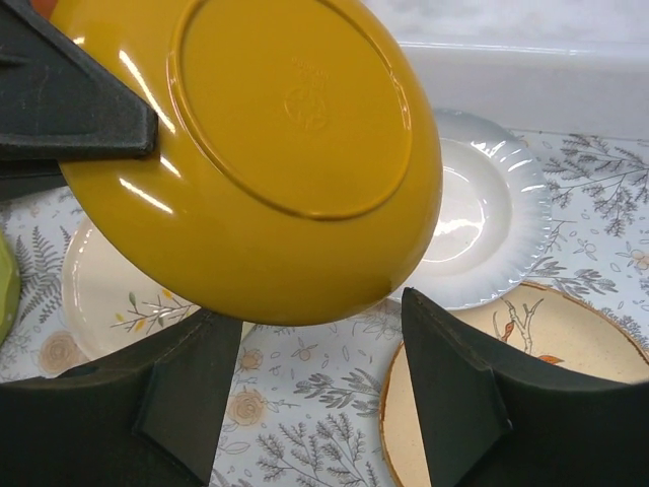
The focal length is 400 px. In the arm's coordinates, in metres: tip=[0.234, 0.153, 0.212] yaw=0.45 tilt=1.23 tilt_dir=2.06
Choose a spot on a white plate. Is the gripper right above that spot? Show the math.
White plate: at (487, 213)
Going straight down, the gripper lands at: (321, 299)
Gap right in the image ~ 0.118 m
Gap up in the image ~ 0.113 m
Image right, in the arm's axes = (cos(yaw), sin(yaw)) = (cos(0.45), sin(0.45)) = (0.900, 0.435)
Image up, in the arm's axes = (-sin(yaw), cos(yaw)) = (-0.435, 0.900)
Move = gap right * image right + gap up * image up = 0.118 * (0.900, 0.435) + 0.113 * (-0.435, 0.900) = (0.057, 0.153) m
New position = tip + move = (0.234, 0.153) + (0.057, 0.153) = (0.291, 0.306) m
Distance to move = sqrt(0.057**2 + 0.153**2) = 0.163 m
Lined up (within 0.02 m)? 0.163 >= 0.02, so no
